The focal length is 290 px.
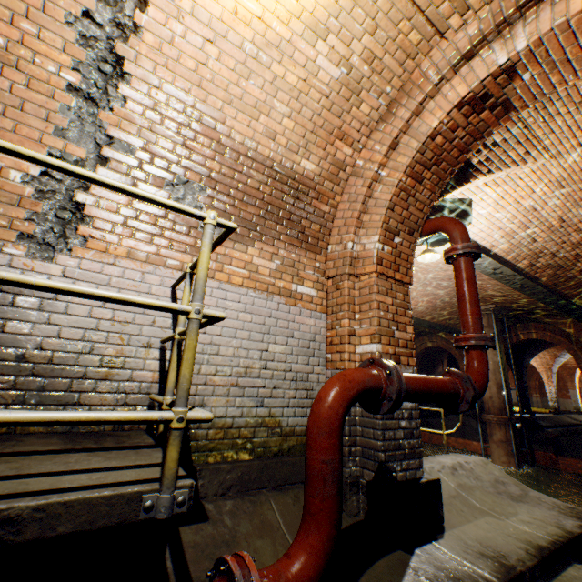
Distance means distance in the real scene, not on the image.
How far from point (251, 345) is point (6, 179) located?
7.77ft

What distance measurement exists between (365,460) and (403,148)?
11.1ft

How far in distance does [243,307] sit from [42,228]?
1760 millimetres

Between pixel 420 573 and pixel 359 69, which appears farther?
pixel 359 69

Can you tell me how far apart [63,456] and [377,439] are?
2.48 m

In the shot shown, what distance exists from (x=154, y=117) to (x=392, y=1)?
245cm

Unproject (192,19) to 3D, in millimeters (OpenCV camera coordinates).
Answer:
(-852, -2343, 2512)

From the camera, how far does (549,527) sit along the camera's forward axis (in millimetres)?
3041

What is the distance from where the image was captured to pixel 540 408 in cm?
2730

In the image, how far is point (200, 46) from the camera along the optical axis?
8.62 ft

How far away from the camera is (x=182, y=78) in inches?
106

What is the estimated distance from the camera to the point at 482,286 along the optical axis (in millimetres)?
9625

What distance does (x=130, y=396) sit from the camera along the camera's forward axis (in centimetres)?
234

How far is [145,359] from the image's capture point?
2.46 meters

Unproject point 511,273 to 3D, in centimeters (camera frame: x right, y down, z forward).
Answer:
(575, -46, 759)

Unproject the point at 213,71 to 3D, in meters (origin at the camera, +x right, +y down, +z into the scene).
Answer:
(-0.73, -2.07, 2.75)

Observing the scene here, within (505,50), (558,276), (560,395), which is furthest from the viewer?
(560,395)

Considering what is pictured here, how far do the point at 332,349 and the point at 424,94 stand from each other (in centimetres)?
292

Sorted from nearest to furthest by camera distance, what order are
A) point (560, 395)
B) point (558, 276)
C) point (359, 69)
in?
1. point (359, 69)
2. point (558, 276)
3. point (560, 395)

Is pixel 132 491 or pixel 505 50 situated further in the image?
pixel 505 50

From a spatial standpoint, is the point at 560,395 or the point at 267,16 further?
the point at 560,395

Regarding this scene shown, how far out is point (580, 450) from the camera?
1034cm

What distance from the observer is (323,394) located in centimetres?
180
